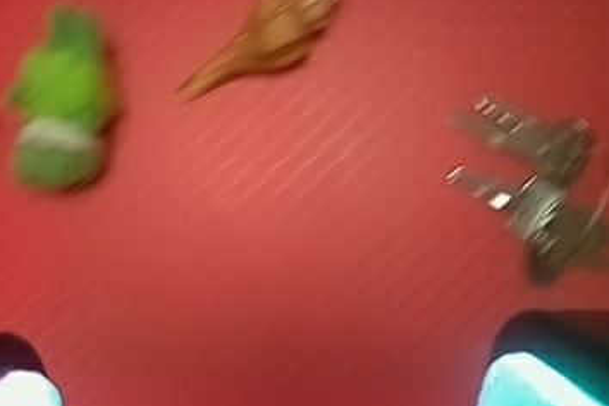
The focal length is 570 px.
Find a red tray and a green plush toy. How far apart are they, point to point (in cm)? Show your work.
Red tray: pixel (262, 312), depth ~ 25.1 cm
Green plush toy: pixel (62, 95), depth ~ 23.9 cm
Offset in the image plane ~ 12.7 cm
Depth offset = 25.1 - 23.9 = 1.2 cm
Distance = sqrt(offset in the image plane**2 + depth offset**2) = sqrt(12.7**2 + 1.2**2) = 12.8 cm
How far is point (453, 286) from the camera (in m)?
0.248
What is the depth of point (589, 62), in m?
0.254
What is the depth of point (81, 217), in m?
0.261
